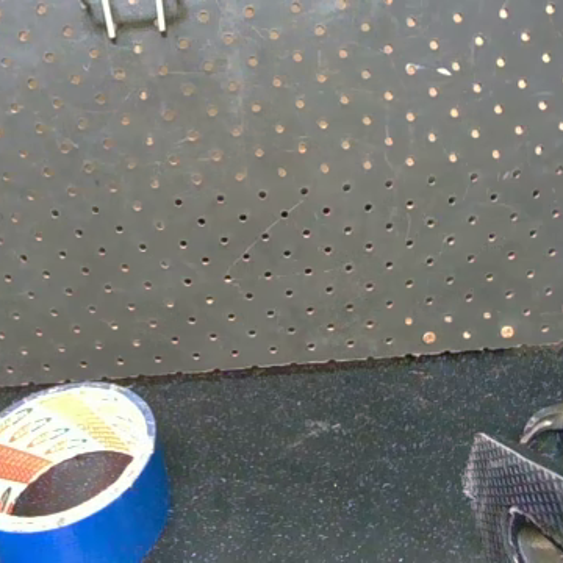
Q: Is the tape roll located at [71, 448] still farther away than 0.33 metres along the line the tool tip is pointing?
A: no
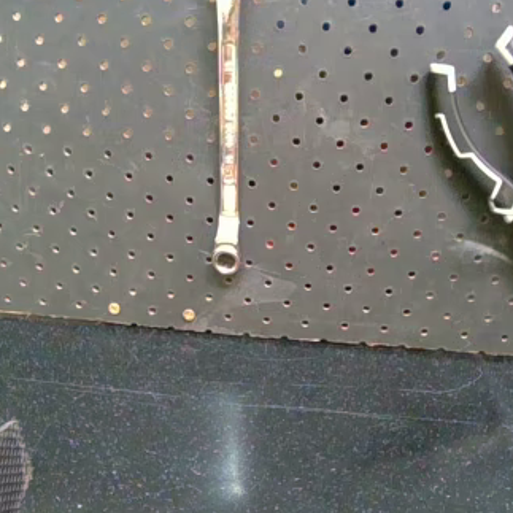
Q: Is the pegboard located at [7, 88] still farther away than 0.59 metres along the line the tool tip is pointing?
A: no
